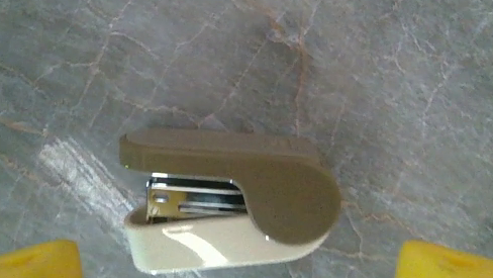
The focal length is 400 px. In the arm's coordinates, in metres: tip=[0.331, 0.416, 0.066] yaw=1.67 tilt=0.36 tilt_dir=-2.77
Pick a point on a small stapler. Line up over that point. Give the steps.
Small stapler: pixel (236, 199)
Where the gripper would land: (245, 225)
Offset right in the picture ≈ -0.002 m
Offset up in the picture ≈ 0.006 m
Picture right, in the arm's axes = (cos(yaw), sin(yaw)) = (cos(1.67), sin(1.67)) = (-0.099, 0.995)
Picture up, in the arm's axes = (-sin(yaw), cos(yaw)) = (-0.995, -0.099)
Move = offset right · picture right + offset up · picture up = -0.002 · (-0.099, 0.995) + 0.006 · (-0.995, -0.099) = (-0.006, -0.003) m
New position = tip + move = (0.331, 0.416) + (-0.006, -0.003) = (0.325, 0.413) m
Length of the move = √((-0.006)² + (-0.003)²) = 0.007 m
Already lined up (within 0.02 m)? 0.007 < 0.02, so yes
